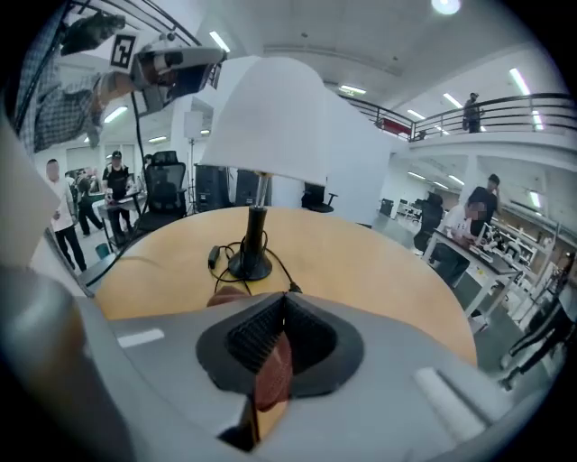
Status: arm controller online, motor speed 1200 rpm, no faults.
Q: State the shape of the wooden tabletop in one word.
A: Round
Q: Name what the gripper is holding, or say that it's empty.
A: Nothing, it looks empty
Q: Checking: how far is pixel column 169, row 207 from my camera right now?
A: 1.31 meters.
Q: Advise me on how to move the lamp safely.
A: Grip it firmly by its stem and keep the cord from snagging.
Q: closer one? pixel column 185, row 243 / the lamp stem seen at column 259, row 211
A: The lamp stem seen at column 259, row 211.
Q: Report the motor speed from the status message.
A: The motor speed is 1200 rpm.
